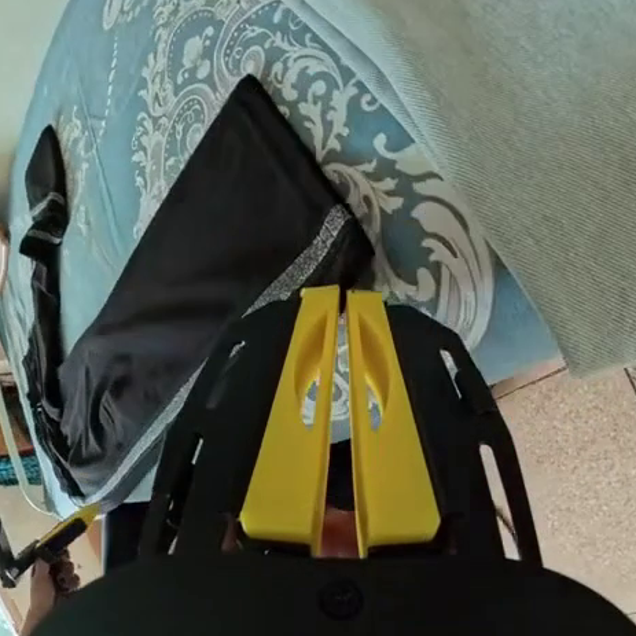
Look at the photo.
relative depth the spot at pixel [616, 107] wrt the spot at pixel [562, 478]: -0.526 m
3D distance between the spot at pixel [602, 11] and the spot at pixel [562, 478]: 0.772 m
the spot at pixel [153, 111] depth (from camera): 0.329 m
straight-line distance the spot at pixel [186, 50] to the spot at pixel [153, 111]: 0.071 m
